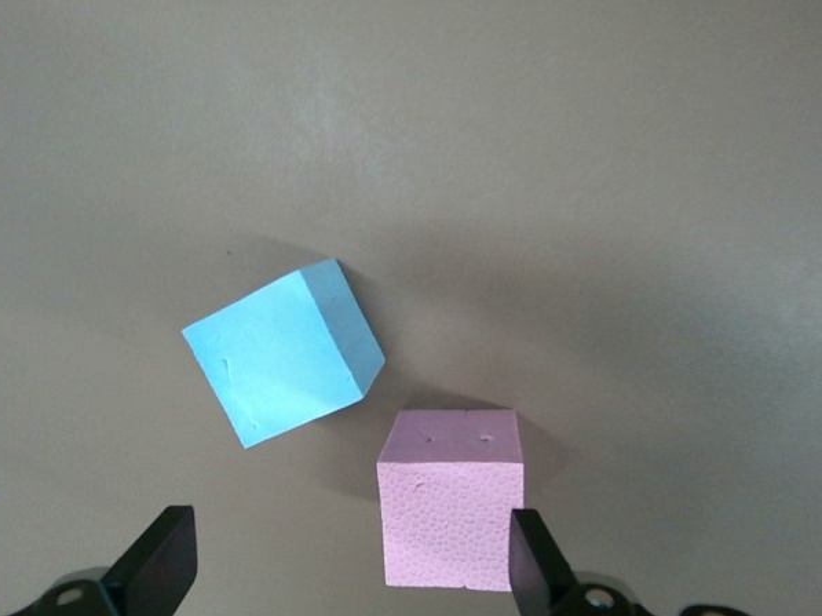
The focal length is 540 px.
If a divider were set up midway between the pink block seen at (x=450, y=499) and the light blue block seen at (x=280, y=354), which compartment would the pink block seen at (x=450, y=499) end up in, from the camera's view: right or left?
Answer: Right
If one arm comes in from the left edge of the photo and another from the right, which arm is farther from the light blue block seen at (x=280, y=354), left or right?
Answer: Right
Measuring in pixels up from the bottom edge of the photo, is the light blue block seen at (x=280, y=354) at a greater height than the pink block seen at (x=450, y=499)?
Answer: Yes
